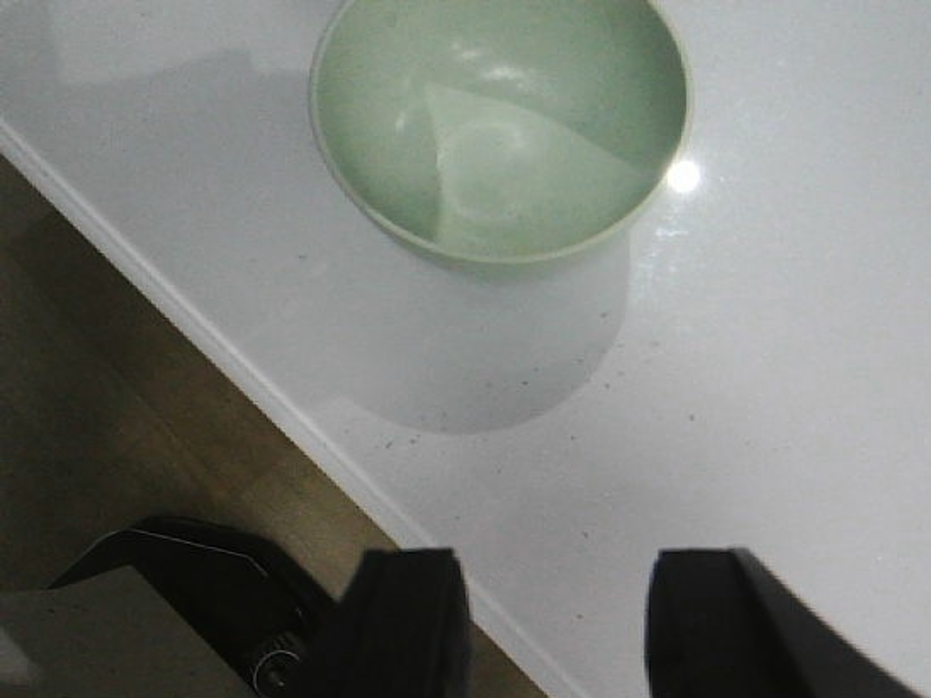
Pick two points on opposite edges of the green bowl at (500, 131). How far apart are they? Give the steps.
Real size ≈ 12.4 cm
Opposite edges: (316, 131), (683, 131)
Size in the image = 683 − 316 = 367 px
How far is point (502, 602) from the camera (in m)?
0.305
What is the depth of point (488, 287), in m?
0.338
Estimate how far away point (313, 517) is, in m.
1.125
